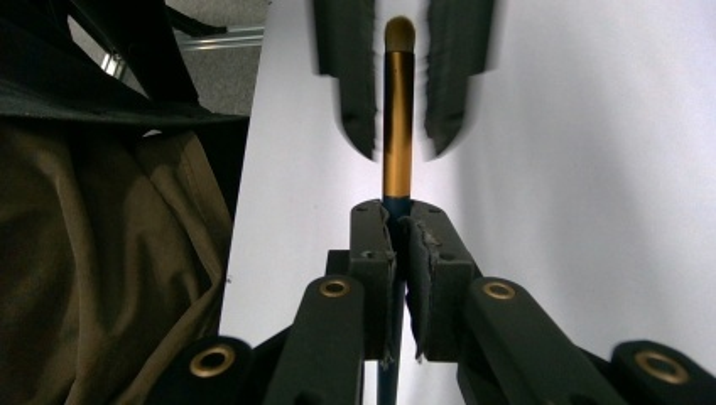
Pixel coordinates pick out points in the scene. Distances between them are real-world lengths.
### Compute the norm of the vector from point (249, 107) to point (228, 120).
~655 mm

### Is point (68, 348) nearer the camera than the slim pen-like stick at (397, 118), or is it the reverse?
the slim pen-like stick at (397, 118)

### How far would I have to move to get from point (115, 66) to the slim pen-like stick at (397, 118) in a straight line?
~1292 mm

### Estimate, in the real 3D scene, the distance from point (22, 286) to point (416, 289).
~259 mm

